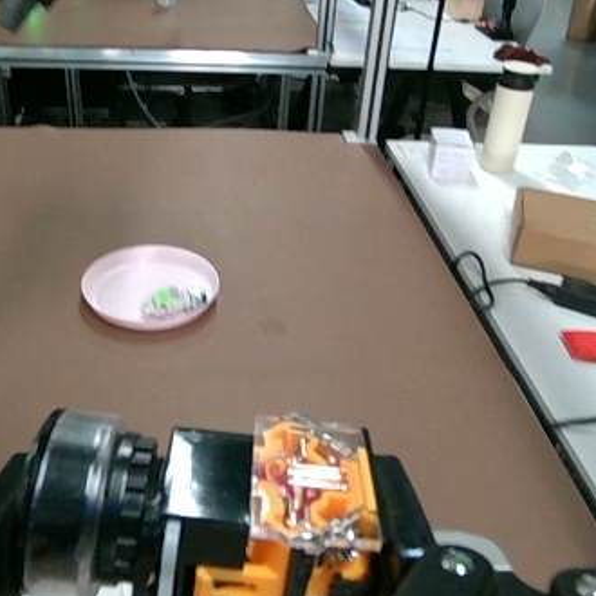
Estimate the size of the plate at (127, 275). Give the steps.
Physical span ≈ 18.3 cm
Opposite edges: (82, 288), (219, 288)
Apparent span = 219 - 82 = 137 px
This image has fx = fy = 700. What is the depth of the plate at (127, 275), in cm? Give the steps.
Distance = focal length · physical span / apparent span = 700 · 18.3 / 137 = 93.5 cm
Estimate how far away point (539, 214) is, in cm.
109.9
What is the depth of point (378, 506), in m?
0.125
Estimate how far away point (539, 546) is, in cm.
64.7
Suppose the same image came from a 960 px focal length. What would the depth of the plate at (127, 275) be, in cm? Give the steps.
Distance = focal length · physical span / apparent span = 960 · 18.3 / 137 = 128.2 cm
